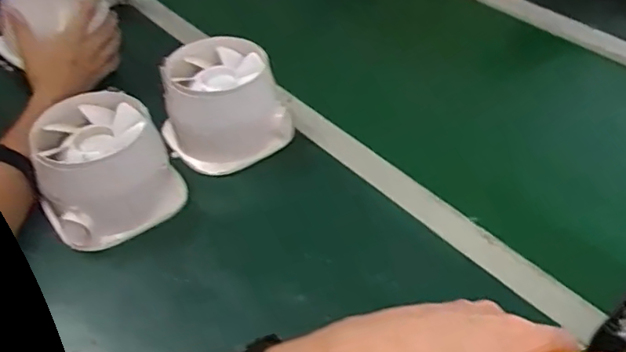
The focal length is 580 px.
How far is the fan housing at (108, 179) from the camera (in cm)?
63.5
